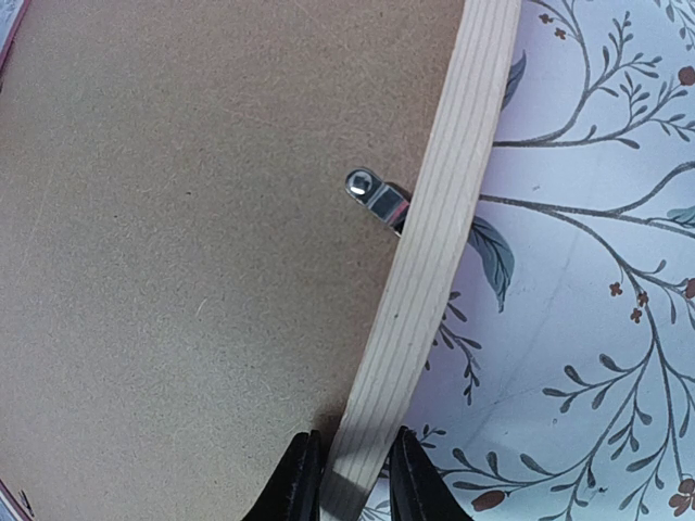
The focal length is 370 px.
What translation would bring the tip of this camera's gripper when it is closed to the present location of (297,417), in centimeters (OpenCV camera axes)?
(-1.7, -0.6, 0.7)

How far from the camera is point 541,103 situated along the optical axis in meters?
0.090

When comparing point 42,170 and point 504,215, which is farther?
point 42,170

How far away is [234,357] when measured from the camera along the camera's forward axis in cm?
10.4

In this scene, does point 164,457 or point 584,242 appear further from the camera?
point 164,457

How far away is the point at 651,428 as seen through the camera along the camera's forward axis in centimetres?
8.0

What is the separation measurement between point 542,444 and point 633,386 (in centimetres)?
3.3

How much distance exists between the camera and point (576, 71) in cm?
8.6

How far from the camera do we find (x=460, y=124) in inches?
3.17

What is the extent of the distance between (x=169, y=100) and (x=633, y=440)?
18.9 centimetres

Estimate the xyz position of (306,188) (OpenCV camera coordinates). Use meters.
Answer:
(-0.012, -0.019, 0.099)

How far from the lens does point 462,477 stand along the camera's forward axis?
0.096 meters

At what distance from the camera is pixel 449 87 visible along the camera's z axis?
83mm

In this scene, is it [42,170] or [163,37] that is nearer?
[163,37]

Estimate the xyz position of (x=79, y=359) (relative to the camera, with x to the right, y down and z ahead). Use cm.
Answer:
(-11.6, 4.3, 12.6)

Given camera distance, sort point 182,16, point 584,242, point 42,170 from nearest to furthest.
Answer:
point 584,242, point 182,16, point 42,170

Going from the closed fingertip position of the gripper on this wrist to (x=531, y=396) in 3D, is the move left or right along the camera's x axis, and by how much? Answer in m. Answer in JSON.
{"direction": "right", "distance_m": 0.050}

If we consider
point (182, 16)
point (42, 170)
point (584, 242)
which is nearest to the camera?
point (584, 242)

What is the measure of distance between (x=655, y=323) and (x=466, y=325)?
59 millimetres

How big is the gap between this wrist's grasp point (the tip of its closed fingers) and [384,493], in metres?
0.027

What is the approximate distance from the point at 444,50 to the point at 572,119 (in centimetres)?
4.2

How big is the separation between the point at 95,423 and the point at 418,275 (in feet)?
0.494

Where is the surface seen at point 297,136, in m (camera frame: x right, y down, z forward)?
(-0.015, -0.034, 0.099)

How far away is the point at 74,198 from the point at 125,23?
81 mm

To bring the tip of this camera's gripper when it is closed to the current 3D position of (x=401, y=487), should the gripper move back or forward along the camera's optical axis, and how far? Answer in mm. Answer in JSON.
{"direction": "back", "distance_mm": 19}

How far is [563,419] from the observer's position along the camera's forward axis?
0.290ft

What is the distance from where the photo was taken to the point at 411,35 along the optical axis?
93mm
